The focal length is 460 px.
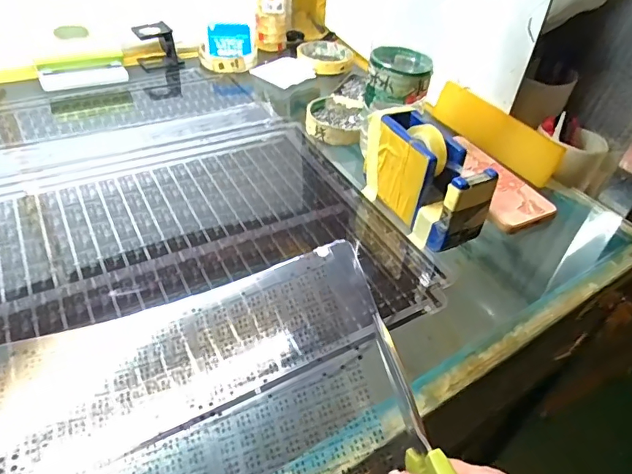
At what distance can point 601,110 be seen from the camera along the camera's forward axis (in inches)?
22.08

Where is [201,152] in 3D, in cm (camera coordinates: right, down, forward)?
(-12.3, -9.2, 50.9)

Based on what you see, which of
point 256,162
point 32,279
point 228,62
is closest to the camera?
point 32,279

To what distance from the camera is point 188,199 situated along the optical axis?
1.465 ft

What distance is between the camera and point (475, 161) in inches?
20.56

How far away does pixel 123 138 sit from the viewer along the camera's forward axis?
52.2cm

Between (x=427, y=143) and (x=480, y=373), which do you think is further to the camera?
(x=427, y=143)

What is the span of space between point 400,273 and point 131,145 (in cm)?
32.4

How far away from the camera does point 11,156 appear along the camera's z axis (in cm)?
48.3

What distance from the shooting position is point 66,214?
42.0cm

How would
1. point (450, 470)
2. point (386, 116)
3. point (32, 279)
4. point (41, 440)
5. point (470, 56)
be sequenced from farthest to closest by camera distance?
point (470, 56)
point (386, 116)
point (32, 279)
point (41, 440)
point (450, 470)

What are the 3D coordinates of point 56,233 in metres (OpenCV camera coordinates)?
(-0.217, -0.003, 0.403)

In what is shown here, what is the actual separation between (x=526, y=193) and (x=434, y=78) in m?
0.25

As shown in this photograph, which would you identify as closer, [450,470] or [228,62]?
[450,470]

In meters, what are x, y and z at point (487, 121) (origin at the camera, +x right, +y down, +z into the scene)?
(0.217, -0.146, 0.561)

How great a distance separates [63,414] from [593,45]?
677 mm

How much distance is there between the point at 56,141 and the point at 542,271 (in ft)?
2.19

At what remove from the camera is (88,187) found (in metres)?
0.45

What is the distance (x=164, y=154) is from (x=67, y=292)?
19.7cm

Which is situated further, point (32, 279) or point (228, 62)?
point (228, 62)

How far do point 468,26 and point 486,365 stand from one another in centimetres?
43.9

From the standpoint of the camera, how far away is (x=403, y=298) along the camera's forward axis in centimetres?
36.6

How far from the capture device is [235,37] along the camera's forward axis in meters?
0.68
